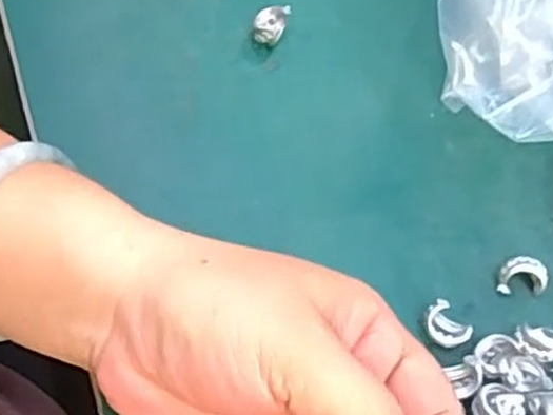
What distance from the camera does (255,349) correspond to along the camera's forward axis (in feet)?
0.625

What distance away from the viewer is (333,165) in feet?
1.065

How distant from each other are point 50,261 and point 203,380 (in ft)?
0.191

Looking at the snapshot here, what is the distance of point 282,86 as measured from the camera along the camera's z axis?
340 millimetres

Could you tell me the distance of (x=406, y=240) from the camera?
12.41 inches

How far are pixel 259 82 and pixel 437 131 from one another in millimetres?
81

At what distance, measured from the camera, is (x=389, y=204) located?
0.321 metres

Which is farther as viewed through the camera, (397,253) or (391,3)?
(391,3)

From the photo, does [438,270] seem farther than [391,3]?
No

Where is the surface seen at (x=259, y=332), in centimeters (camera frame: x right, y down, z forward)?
(-0.5, 3.2, 19.3)

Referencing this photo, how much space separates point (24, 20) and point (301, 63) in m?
0.126

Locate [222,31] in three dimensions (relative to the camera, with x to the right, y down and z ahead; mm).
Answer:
(-25, -80, 349)

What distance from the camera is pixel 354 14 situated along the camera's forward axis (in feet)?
1.207

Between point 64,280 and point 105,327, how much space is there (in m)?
0.018

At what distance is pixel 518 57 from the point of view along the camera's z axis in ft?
0.985

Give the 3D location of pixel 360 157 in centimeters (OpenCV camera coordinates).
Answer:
(3.5, -2.1, 33.0)

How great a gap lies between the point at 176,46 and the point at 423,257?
143 millimetres

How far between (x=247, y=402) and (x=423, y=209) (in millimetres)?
153

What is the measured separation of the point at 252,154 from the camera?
318mm

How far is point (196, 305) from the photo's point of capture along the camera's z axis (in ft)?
0.644
